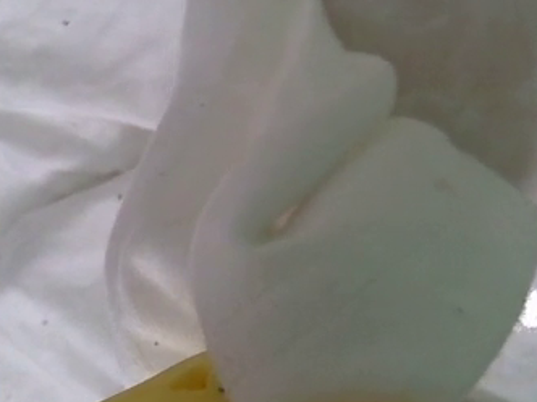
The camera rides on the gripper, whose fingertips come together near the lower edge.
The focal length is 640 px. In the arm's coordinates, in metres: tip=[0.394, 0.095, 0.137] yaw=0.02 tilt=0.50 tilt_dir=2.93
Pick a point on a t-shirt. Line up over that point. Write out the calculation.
T-shirt: at (23, 123)
Spot straight below the gripper: (437, 142)
Gap right in the picture ≈ -0.172 m
Gap up in the picture ≈ -0.019 m, ignoring height (the point only appears above the landing spot because of the viewpoint)
Picture right, in the arm's axes = (cos(yaw), sin(yaw)) = (cos(0.02), sin(0.02)) = (1.000, 0.020)
Picture up, in the arm's axes = (-sin(yaw), cos(yaw)) = (-0.020, 1.000)
Move = gap right * picture right + gap up * picture up = -0.172 * (1.000, 0.020) + (-0.019) * (-0.020, 1.000) = (-0.172, -0.022) m
New position = tip + move = (0.394, 0.095) + (-0.172, -0.022) = (0.222, 0.073) m
Length of the move = sqrt((-0.172)^2 + (-0.022)^2) = 0.173 m
Lined up already (within 0.02 m)? 0.173 >= 0.02, so no
